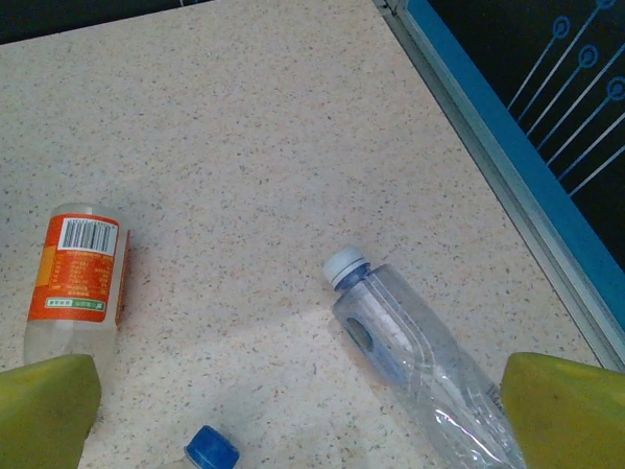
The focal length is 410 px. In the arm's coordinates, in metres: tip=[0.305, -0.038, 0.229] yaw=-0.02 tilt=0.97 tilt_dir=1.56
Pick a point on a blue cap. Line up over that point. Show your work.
Blue cap: pixel (210, 449)
Where the gripper would land: (302, 427)
Error right in the picture ≈ -0.054 m
Error up in the picture ≈ -0.014 m
Picture right, in the arm's axes = (cos(yaw), sin(yaw)) = (cos(-0.02), sin(-0.02)) = (1.000, -0.020)
Picture up, in the arm's axes = (-sin(yaw), cos(yaw)) = (0.020, 1.000)
Move = error right · picture right + error up · picture up = -0.054 · (1.000, -0.020) + (-0.014) · (0.020, 1.000) = (-0.054, -0.013) m
New position = tip + move = (0.305, -0.038) + (-0.054, -0.013) = (0.251, -0.051) m
Length of the move = √((-0.054)² + (-0.013)²) = 0.056 m
Lined up before the move (within 0.02 m)? 0.056 ≥ 0.02, so no
